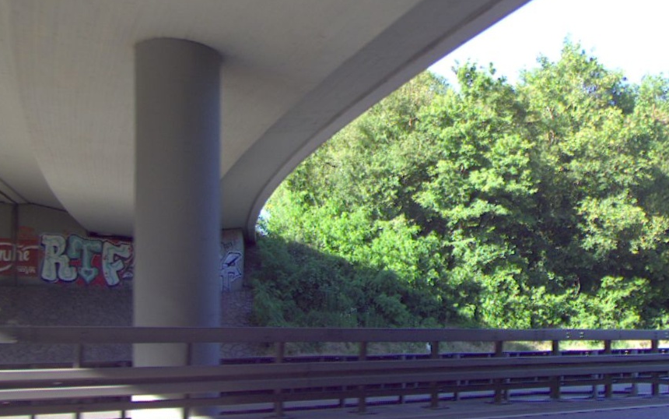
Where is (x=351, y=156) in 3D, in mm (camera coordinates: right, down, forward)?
(759, -2412, 37602)

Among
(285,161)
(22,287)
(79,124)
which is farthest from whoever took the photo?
(22,287)

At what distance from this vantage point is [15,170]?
24248 millimetres

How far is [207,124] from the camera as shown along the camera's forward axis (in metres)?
10.7

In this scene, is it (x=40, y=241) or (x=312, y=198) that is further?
(x=312, y=198)

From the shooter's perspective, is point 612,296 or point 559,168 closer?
point 559,168

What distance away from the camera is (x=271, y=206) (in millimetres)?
45440

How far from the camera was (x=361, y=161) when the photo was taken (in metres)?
38.1

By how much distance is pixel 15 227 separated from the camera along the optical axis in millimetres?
29315

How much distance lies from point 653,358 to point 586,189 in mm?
28262

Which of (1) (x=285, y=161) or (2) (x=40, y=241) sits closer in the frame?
(1) (x=285, y=161)

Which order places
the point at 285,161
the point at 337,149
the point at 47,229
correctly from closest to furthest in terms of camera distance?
the point at 285,161, the point at 47,229, the point at 337,149

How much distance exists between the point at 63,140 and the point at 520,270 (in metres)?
29.3

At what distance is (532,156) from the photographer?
37.8m

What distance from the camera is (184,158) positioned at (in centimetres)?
1038

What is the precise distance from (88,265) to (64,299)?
2.74m

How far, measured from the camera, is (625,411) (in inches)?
423

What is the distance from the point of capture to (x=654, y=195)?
4042cm

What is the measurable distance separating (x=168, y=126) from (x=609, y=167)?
33.4 m

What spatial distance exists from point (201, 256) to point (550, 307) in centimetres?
3077

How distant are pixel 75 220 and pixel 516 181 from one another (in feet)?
65.3

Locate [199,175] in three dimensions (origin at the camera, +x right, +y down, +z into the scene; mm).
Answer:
(-1843, -438, 10494)

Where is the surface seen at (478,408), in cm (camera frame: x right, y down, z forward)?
(203, 268, 1063)
